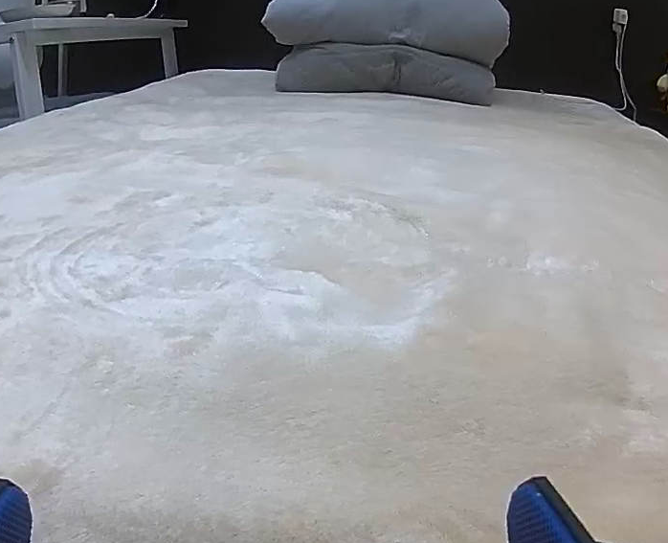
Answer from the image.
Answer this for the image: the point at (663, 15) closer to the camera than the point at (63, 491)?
No

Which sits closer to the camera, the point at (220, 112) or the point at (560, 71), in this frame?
The nearer one is the point at (220, 112).

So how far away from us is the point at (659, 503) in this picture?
About 21.7 centimeters from the camera.

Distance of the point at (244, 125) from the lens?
90.4 centimeters from the camera.

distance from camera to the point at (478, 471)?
Approximately 23.2 centimeters.

